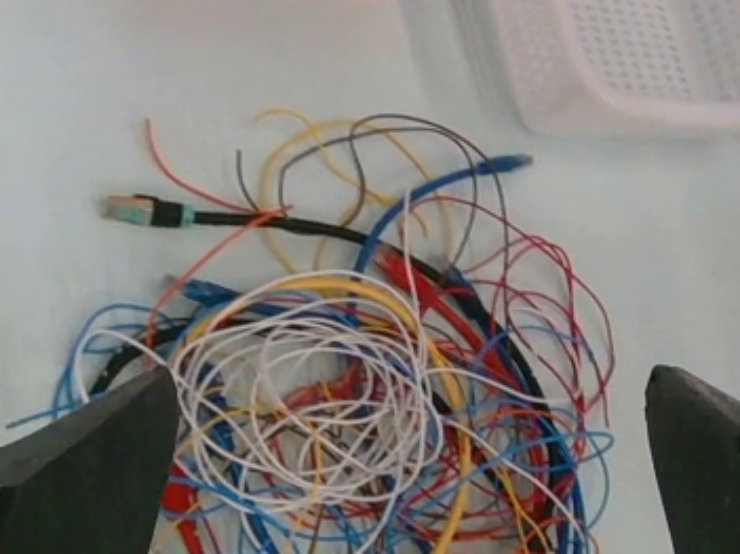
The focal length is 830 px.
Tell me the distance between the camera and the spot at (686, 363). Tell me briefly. About 21.9 inches.
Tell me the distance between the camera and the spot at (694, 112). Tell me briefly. About 19.0 inches.
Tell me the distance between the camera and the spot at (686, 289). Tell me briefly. About 22.8 inches.
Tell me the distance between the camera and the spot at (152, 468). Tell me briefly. About 5.4 inches.
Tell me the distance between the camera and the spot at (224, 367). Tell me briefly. About 16.5 inches.
